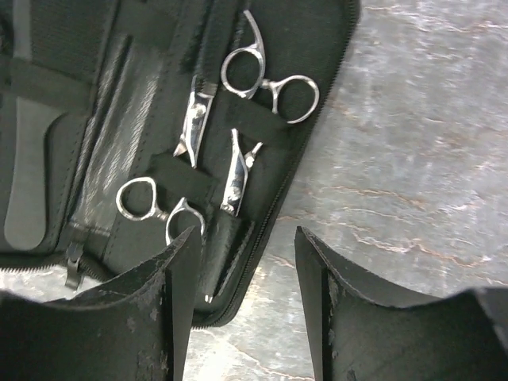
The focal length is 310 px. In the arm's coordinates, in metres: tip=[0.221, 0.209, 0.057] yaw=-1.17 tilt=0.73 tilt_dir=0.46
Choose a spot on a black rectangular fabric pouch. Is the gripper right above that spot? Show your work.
Black rectangular fabric pouch: pixel (119, 97)
Where the gripper would land: (252, 216)
Error right in the picture ≈ -0.077 m
Error up in the picture ≈ 0.070 m
Picture right, in the arm's axes = (cos(yaw), sin(yaw)) = (cos(-1.17), sin(-1.17)) = (0.390, -0.921)
Picture up, in the arm's axes = (-sin(yaw), cos(yaw)) = (0.921, 0.390)
Move = error right * picture right + error up * picture up = -0.077 * (0.390, -0.921) + 0.070 * (0.921, 0.390) = (0.034, 0.098) m
New position = tip + move = (0.221, 0.209) + (0.034, 0.098) = (0.255, 0.307) m
Length of the move = sqrt(0.034^2 + 0.098^2) = 0.104 m
Lined up (within 0.02 m)? 0.104 >= 0.02, so no
